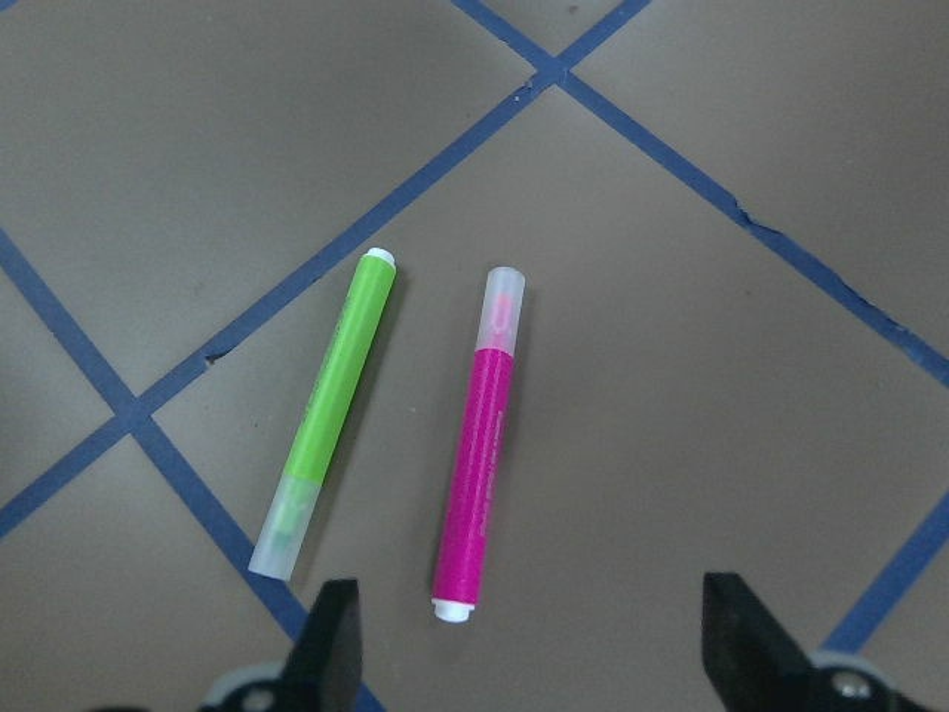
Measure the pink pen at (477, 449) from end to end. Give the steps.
True span ≈ 13.4 cm
Opposite edges: (451, 622), (505, 267)
Apparent span = √((505 - 451)² + (622 - 267)²) = 359 px
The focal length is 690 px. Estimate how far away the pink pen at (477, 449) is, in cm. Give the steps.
Depth = focal length × true span / apparent span = 690 × 13.4 / 359 = 25.8 cm
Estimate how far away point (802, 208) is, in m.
0.291
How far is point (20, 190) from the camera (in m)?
0.318
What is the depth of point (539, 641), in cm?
24.1
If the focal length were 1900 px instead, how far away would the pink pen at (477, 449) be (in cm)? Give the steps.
Depth = focal length × true span / apparent span = 1900 × 13.4 / 359 = 70.9 cm
